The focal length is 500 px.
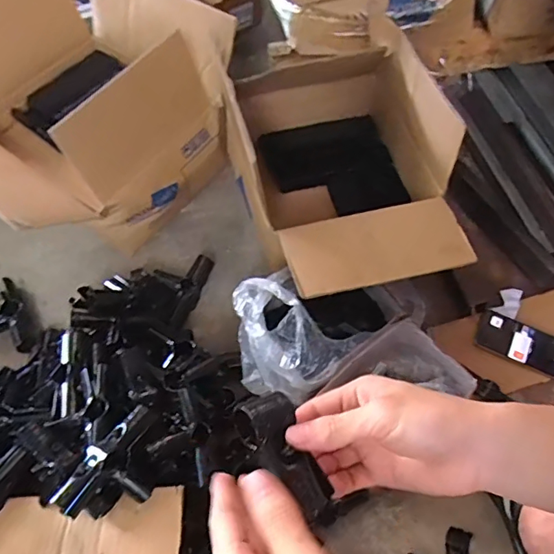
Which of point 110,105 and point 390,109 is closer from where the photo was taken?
point 110,105

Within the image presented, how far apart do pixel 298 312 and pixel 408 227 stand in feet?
0.712

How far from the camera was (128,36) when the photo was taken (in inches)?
39.01

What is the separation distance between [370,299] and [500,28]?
0.598 metres

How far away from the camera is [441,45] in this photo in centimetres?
94.2

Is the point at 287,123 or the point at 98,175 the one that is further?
the point at 287,123

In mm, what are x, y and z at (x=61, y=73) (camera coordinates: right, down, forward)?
(-405, -382, 1028)

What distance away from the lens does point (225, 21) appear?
871 millimetres

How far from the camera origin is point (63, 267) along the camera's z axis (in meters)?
0.892

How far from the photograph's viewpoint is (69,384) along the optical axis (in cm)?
65.7

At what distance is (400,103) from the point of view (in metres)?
0.897

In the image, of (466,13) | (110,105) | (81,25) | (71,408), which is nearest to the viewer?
(71,408)

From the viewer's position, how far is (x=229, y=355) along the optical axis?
2.503ft

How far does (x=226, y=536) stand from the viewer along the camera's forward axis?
0.273 meters

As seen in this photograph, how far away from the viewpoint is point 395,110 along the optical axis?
92.6 cm

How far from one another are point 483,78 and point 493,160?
194mm

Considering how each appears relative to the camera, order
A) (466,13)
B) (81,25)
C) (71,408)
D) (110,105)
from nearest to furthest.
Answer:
(71,408)
(110,105)
(466,13)
(81,25)

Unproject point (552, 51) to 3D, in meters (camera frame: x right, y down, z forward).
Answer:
(0.556, -0.452, 1.004)

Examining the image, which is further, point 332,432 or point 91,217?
point 91,217

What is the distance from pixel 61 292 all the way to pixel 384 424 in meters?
0.721

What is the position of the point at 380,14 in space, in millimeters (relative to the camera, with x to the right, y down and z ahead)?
(173, -430, 852)

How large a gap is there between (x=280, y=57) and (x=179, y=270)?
1.435ft

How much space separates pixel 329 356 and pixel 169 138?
0.473m
